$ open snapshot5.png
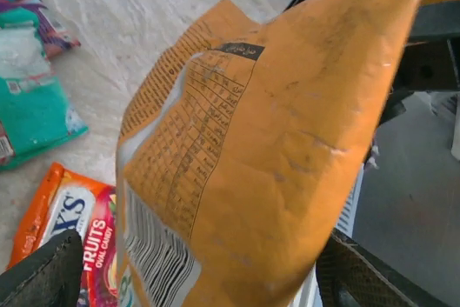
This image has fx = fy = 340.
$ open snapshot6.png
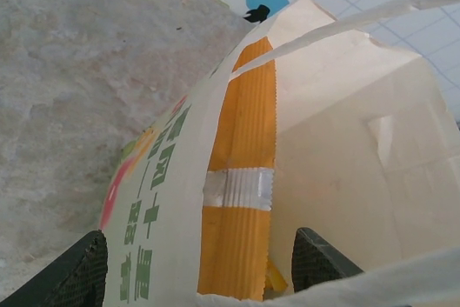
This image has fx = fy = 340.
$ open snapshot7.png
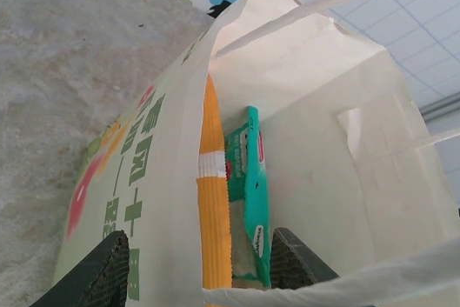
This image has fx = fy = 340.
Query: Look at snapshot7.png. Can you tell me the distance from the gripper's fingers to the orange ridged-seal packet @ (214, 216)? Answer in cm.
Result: Looks like 6.4 cm.
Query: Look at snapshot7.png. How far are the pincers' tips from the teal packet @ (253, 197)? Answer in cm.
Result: Estimated at 16.8 cm.
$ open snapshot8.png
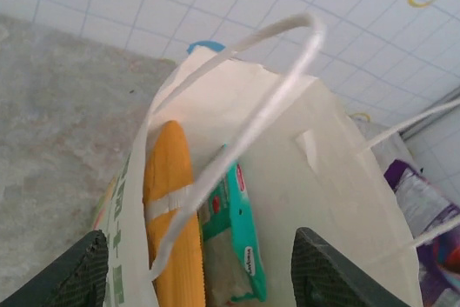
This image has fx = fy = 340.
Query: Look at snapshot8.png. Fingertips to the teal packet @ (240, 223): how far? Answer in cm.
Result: Approximately 20.4 cm.
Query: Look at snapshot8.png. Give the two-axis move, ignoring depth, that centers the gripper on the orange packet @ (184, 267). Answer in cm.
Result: Jog 0.7 cm left and 7.6 cm down.
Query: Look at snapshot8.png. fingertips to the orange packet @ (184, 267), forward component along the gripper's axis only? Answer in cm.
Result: Around 5.8 cm to go.
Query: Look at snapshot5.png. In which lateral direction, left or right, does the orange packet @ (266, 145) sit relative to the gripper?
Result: I'd say right.
